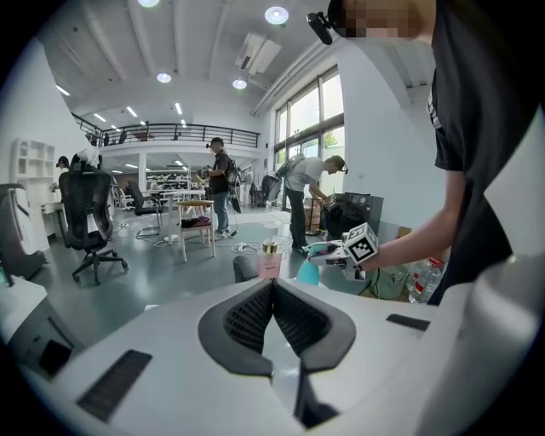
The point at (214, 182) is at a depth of 186.4 cm.
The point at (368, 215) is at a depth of 142.3 cm.
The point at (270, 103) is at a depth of 485.3 cm.
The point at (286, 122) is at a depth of 448.7 cm.
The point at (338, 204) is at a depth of 181.6 cm.
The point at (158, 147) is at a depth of 403.3 cm.
